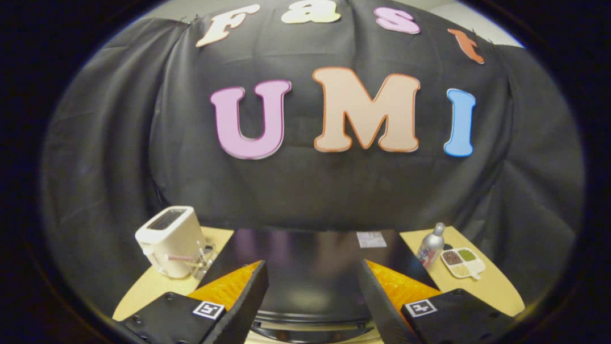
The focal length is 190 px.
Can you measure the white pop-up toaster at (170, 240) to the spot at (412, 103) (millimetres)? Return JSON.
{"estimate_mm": 807}
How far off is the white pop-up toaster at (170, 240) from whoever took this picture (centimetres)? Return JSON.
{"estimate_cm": 32.1}
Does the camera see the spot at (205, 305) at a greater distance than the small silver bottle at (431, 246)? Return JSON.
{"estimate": false}
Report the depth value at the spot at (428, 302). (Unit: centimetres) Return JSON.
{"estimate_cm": 5.1}
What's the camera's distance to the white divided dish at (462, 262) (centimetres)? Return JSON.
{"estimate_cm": 33.8}
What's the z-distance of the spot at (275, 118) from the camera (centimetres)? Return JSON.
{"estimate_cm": 55.2}
